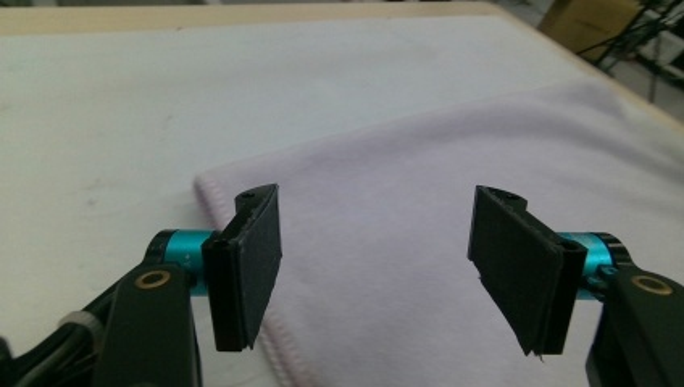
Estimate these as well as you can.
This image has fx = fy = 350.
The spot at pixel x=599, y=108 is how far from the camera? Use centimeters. Looks like 33.8 cm.
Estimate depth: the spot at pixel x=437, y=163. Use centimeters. The depth is 21.9 cm.
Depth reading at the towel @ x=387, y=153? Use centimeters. 21.4 cm or so.
